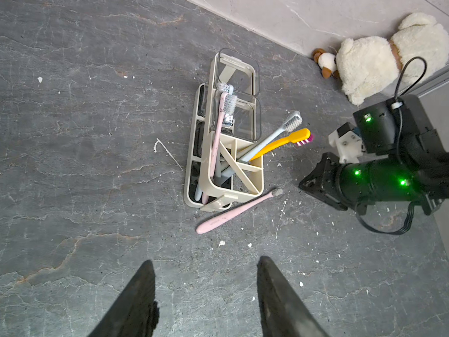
[request] How far is the toothbrush at x=226, y=216 from my fingertips?
[reply] My estimate: 0.291 m.
